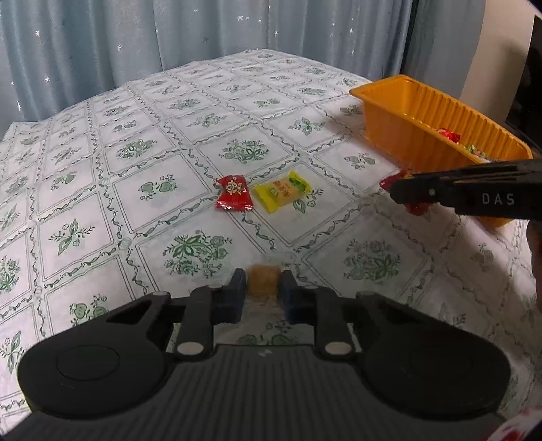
3D dist the spot at pixel (319, 221) to the spot at pixel (436, 259) - 11.4 cm.
the spot at pixel (291, 211) observed depth - 22.0 cm.
distance from camera to the spot at pixel (302, 56) - 86.6 cm.
lens-to-spot at pixel (319, 221) distance - 21.3 cm.
dist the spot at pixel (226, 249) to the spot at pixel (123, 217) - 10.5 cm.
the spot at pixel (226, 249) vs the spot at pixel (142, 131) nearer camera - The spot at pixel (226, 249).
